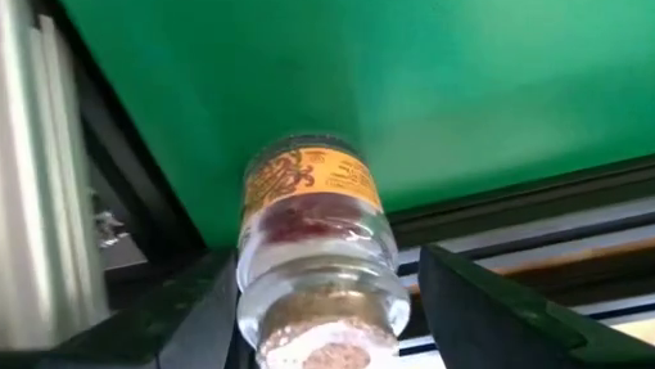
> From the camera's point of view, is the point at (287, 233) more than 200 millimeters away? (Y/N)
N
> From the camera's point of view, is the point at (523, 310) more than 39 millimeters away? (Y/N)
Y
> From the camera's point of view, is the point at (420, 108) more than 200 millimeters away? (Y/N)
N
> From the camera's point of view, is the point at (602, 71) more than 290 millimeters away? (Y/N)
N
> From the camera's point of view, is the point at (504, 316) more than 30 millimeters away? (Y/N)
Y
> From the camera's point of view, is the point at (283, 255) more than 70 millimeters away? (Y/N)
Y
